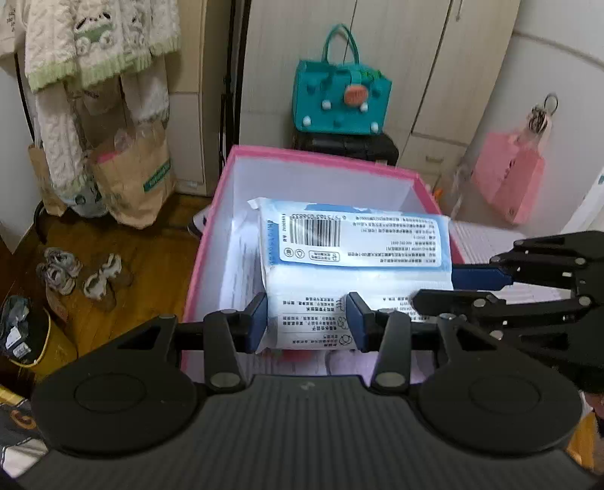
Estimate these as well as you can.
Query: In this picture, how far from the camera is the surface at [266, 215]?
1: 17.7 cm
2: 8.6 cm
Result: 1
Query: If I'm looking through this camera, how far away is the surface at [279, 83]?
1: 434.8 cm
2: 198.6 cm
3: 41.5 cm
4: 90.7 cm
Result: 4
Query: Which one's further back, the surface at [99, 228] or the surface at [68, 262]?
1: the surface at [68, 262]
2: the surface at [99, 228]
Result: 2
Query: Quick one: depth of the surface at [479, 73]?
1: 89.2 cm
2: 181.5 cm
Result: 1
Query: Depth estimate for the surface at [481, 155], please.
1: 54.2 cm
2: 176.5 cm
3: 97.8 cm
Result: 3
Query: Depth reading at the surface at [519, 93]?
1: 81.6 cm
2: 52.2 cm
Result: 1
